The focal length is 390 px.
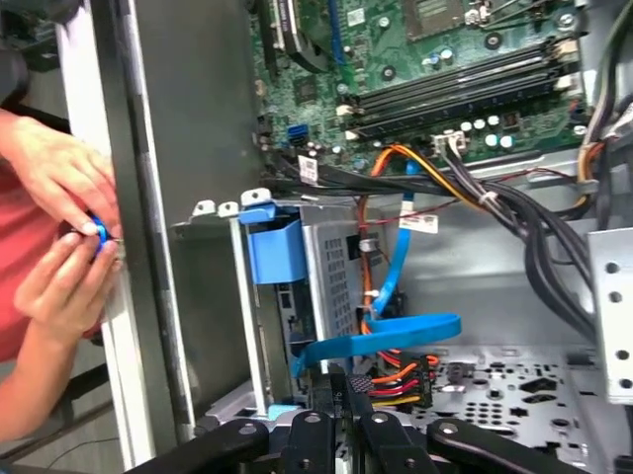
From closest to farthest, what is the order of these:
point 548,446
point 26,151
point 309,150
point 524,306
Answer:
point 548,446, point 524,306, point 309,150, point 26,151

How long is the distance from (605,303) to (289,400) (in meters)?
0.145

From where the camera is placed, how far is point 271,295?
0.203 m

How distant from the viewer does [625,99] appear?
0.246 meters

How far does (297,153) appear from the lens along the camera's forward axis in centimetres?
32.3

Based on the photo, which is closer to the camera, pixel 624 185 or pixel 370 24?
pixel 624 185

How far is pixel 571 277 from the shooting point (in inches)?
8.91

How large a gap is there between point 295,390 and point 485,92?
9.07 inches

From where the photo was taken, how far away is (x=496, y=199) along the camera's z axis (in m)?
0.230

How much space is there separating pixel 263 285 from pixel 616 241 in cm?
15.0

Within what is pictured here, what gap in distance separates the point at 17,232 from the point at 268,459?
71.4 centimetres

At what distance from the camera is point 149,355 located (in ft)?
0.710

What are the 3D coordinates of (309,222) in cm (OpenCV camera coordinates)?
(-0.3, -1.0, 20.6)

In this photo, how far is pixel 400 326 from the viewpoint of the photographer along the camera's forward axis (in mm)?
206

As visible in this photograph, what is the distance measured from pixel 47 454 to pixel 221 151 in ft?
6.476

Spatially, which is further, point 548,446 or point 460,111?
point 460,111

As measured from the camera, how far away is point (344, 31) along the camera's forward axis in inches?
12.47

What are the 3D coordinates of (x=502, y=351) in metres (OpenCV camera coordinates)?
(0.145, 0.084, 0.299)

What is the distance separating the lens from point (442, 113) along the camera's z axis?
0.886ft

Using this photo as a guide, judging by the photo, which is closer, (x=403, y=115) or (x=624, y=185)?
(x=624, y=185)

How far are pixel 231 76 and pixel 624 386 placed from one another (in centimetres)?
31.7

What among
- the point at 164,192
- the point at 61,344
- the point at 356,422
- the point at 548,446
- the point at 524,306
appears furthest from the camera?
the point at 61,344

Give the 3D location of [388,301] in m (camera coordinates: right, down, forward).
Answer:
(0.053, 0.043, 0.283)
